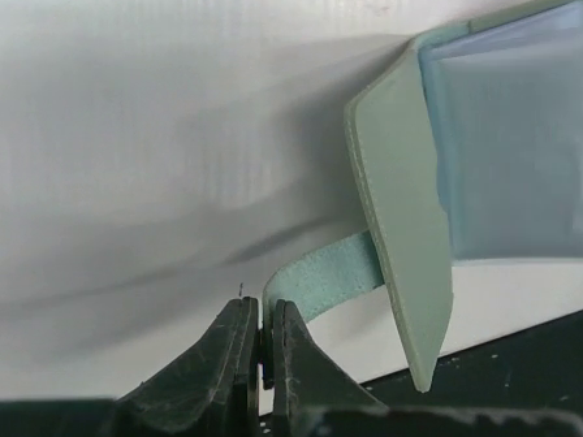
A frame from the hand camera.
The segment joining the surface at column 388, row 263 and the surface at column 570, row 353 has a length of 23 cm.
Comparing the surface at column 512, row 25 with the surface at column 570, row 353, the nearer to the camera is the surface at column 512, row 25.
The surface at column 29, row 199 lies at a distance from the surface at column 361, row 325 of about 14 cm.
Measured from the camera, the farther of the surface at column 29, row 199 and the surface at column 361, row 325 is the surface at column 361, row 325.
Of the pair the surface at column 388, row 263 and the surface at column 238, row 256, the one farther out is the surface at column 238, row 256.
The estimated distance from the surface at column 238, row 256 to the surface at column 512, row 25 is 14 cm.
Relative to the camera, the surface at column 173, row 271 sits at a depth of 18 cm.
